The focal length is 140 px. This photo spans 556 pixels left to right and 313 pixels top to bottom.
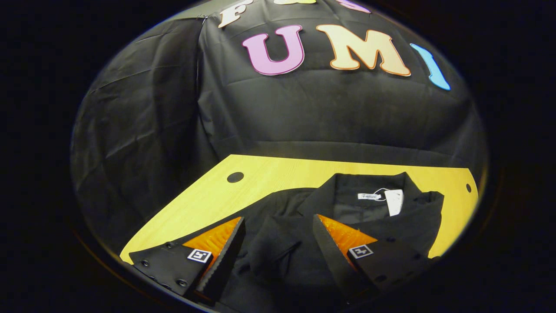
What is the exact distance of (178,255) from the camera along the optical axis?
5.9 cm

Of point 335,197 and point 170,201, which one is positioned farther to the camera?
point 170,201

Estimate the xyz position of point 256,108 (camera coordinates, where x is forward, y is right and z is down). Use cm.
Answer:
(62.6, -8.6, -33.4)

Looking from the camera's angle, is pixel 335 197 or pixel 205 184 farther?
pixel 205 184

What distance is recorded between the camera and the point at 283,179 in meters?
0.360

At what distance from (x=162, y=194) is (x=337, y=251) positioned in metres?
0.903

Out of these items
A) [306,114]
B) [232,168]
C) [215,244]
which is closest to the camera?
[215,244]

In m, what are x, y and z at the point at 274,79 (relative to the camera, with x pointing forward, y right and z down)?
(0.511, -0.001, -0.446)

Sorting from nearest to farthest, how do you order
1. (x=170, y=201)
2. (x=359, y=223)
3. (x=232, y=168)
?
(x=359, y=223) → (x=232, y=168) → (x=170, y=201)

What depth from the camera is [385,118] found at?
0.408 metres

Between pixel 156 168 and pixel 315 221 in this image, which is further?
pixel 156 168

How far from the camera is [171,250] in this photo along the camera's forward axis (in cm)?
6.3

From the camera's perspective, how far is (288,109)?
57.3 cm

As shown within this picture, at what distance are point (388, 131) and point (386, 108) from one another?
0.358 ft

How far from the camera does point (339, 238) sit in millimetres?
95

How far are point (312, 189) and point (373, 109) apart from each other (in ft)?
1.475

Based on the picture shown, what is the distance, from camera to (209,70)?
1.828ft

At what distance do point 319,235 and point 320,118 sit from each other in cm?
54.3

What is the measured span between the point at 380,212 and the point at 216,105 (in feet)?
2.882

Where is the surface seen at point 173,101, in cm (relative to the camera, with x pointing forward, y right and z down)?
(63.8, -64.6, -49.1)

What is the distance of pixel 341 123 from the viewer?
0.510 metres

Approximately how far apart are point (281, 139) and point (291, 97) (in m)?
0.231

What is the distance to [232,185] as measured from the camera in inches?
14.20
